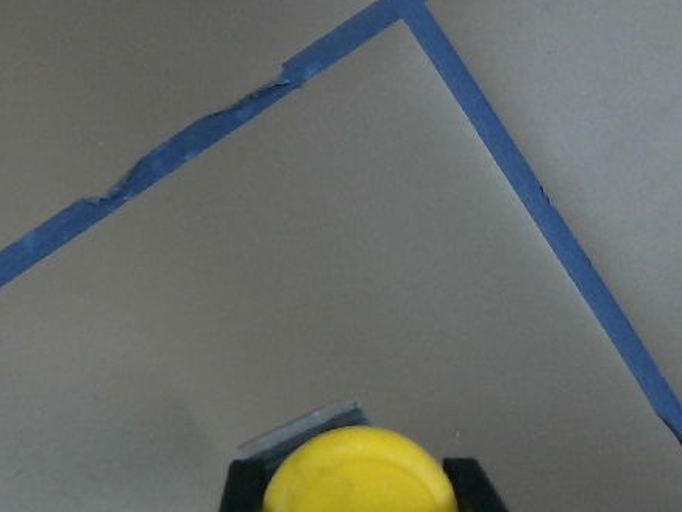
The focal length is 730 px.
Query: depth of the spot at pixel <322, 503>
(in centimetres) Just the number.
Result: 14.1
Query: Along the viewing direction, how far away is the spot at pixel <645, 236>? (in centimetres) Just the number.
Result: 28.3
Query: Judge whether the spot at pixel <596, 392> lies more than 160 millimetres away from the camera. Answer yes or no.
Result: yes
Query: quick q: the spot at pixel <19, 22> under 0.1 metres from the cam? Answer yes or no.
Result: no
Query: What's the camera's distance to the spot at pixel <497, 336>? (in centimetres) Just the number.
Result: 27.4
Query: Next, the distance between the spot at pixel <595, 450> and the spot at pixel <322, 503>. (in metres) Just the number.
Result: 0.175
